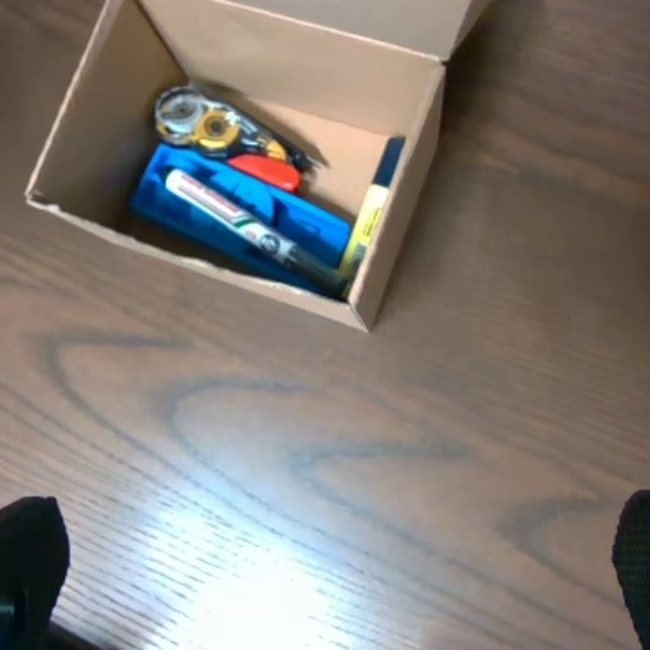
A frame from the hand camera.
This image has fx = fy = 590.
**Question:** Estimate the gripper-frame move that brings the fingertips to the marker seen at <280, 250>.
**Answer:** 3.4 cm left, 3.6 cm down and 26.9 cm forward

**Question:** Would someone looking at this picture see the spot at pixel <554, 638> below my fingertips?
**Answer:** Yes

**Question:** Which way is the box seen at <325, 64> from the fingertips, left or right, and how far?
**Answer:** 0.7 cm left

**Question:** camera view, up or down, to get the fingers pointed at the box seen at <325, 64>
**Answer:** Up

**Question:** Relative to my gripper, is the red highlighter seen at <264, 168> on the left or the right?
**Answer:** Left

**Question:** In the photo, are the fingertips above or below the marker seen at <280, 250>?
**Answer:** Below

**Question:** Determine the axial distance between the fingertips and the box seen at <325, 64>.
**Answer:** Approximately 29.9 cm

